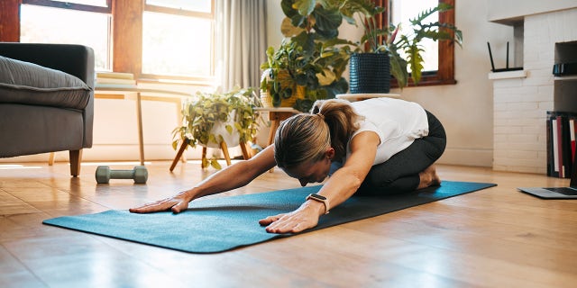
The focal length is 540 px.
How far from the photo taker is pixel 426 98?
14.6ft

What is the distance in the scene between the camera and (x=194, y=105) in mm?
3613

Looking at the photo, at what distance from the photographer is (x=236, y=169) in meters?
1.87

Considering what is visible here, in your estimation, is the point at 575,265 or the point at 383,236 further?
the point at 383,236

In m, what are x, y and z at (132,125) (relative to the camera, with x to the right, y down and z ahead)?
(-1.36, -0.16, 4.69)

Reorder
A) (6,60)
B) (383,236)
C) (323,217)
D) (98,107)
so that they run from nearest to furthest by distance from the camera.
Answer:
(383,236), (323,217), (6,60), (98,107)

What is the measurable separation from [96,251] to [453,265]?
77cm

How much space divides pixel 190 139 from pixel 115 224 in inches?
86.3

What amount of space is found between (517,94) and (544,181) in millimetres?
826

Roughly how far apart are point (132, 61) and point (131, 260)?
3.85 metres

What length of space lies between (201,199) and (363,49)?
10.4 feet

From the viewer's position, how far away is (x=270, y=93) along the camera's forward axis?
12.2 feet

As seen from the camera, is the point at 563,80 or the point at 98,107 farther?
the point at 98,107

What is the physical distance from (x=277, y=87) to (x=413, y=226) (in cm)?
221

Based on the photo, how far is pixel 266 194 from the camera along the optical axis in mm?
2270

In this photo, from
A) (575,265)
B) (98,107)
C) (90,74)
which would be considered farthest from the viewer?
(98,107)

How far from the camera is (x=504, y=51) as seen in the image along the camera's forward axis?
3.94 metres

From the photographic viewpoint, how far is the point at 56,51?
298 cm

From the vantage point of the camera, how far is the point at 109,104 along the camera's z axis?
458 centimetres

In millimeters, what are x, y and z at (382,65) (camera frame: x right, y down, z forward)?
(627, -525, 3594)

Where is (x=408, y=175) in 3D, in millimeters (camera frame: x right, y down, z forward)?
(510, 132, 2291)

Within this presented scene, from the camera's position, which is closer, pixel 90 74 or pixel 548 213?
pixel 548 213

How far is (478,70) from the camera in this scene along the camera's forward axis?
13.5 feet
